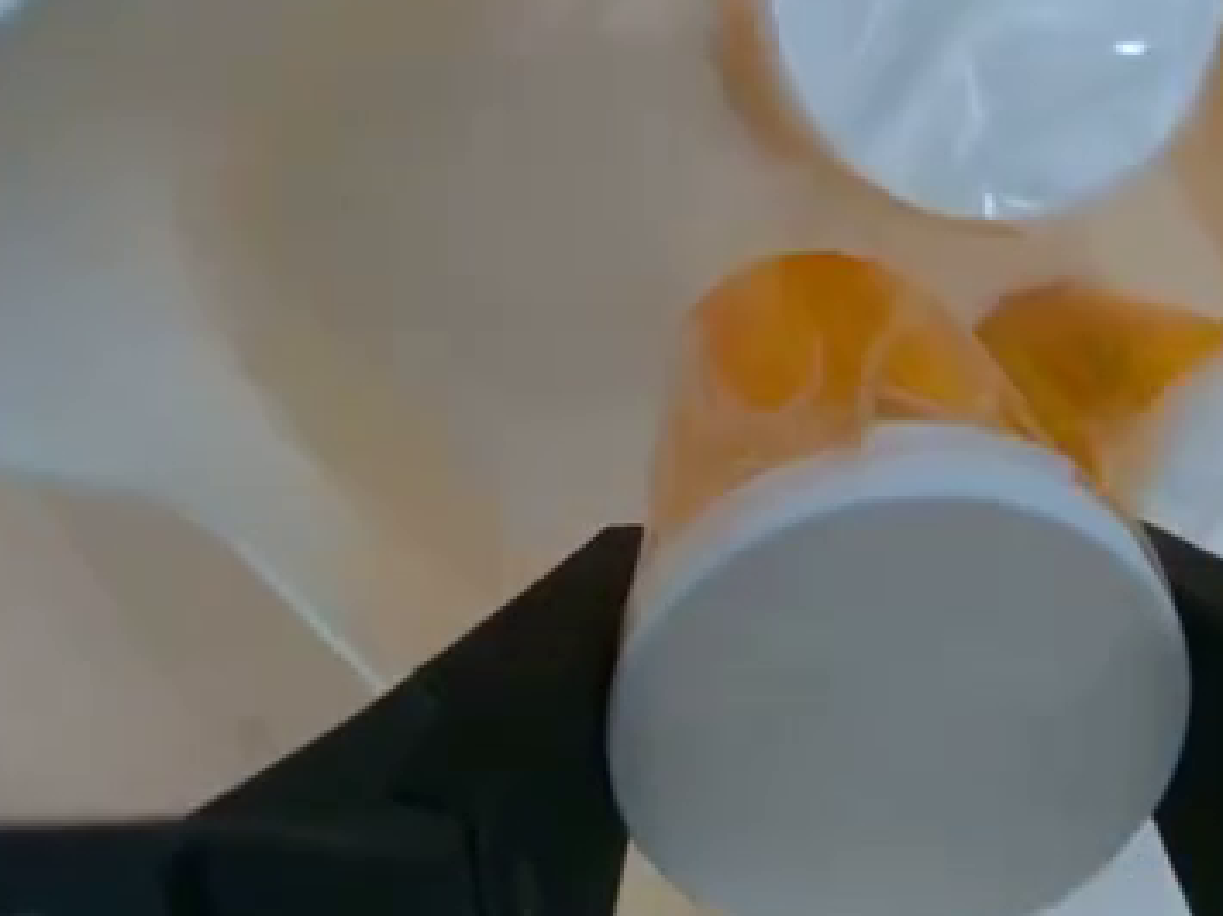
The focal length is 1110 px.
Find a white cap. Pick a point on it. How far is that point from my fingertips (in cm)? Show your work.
Where the fingertips would meet: pixel (884, 588), depth ≈ 10.9 cm
White cap: pixel (904, 690), depth ≈ 8.6 cm
Ahead = object depth − fingertip depth = 8.6 − 10.9 = -2.3 cm
Right of the fingertips ≈ -0.1 cm
Down from the fingertips ≈ 0.4 cm
Distance = √(ahead² + right² + down²) = √((-2.3)² + (-0.1)² + 0.4²) = 2.3 cm
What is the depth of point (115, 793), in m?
0.178
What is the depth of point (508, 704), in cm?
7.1
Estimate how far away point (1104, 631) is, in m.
0.085
